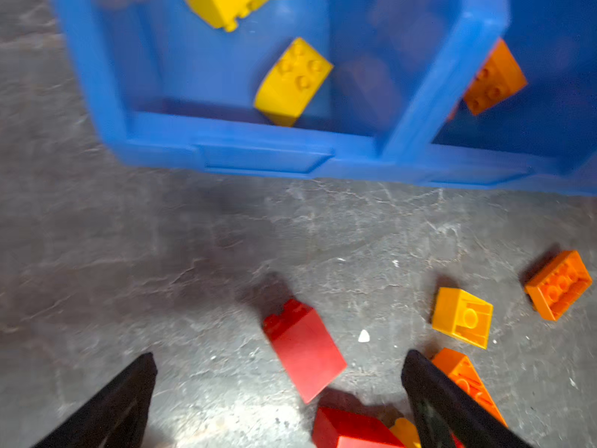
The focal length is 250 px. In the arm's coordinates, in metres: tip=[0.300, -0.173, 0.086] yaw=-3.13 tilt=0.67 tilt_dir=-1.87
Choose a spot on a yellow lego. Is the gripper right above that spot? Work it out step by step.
Yellow lego: pixel (293, 81)
Going straight down, the gripper lands at: (248, 324)
Offset right in the picture ≈ 0.026 m
Offset up in the picture ≈ 0.154 m
Picture right, in the arm's axes = (cos(yaw), sin(yaw)) = (cos(-3.13), sin(-3.13)) = (-1.000, -0.012)
Picture up, in the arm's axes = (-sin(yaw), cos(yaw)) = (0.012, -1.000)
Move = offset right · picture right + offset up · picture up = 0.026 · (-1.000, -0.012) + 0.154 · (0.012, -1.000) = (-0.024, -0.154) m
New position = tip + move = (0.300, -0.173) + (-0.024, -0.154) = (0.276, -0.327) m
Distance to move = √((-0.024)² + (-0.154)²) = 0.156 m
Lined up (within 0.02 m)? 0.156 ≥ 0.02, so no
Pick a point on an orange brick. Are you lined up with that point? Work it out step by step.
Orange brick: pixel (556, 286)
Going straight down, the gripper lands at: (248, 324)
Offset right in the picture ≈ 0.275 m
Offset up in the picture ≈ 0.018 m
Picture right, in the arm's axes = (cos(yaw), sin(yaw)) = (cos(-3.13), sin(-3.13)) = (-1.000, -0.012)
Picture up, in the arm's axes = (-sin(yaw), cos(yaw)) = (0.012, -1.000)
Move = offset right · picture right + offset up · picture up = 0.275 · (-1.000, -0.012) + 0.018 · (0.012, -1.000) = (-0.275, -0.021) m
New position = tip + move = (0.300, -0.173) + (-0.275, -0.021) = (0.025, -0.194) m
Distance to move = √((-0.275)² + (-0.021)²) = 0.276 m
Lined up (within 0.02 m)? 0.276 ≥ 0.02, so no
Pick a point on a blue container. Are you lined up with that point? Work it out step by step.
Blue container: pixel (171, 75)
Going straight down, the gripper lands at: (248, 324)
Offset right in the picture ≈ -0.056 m
Offset up in the picture ≈ 0.158 m
Picture right, in the arm's axes = (cos(yaw), sin(yaw)) = (cos(-3.13), sin(-3.13)) = (-1.000, -0.012)
Picture up, in the arm's axes = (-sin(yaw), cos(yaw)) = (0.012, -1.000)
Move = offset right · picture right + offset up · picture up = -0.056 · (-1.000, -0.012) + 0.158 · (0.012, -1.000) = (0.058, -0.157) m
New position = tip + move = (0.300, -0.173) + (0.058, -0.157) = (0.358, -0.330) m
Distance to move = √(0.058² + (-0.157)²) = 0.167 m
Lined up (within 0.02 m)? 0.167 ≥ 0.02, so no
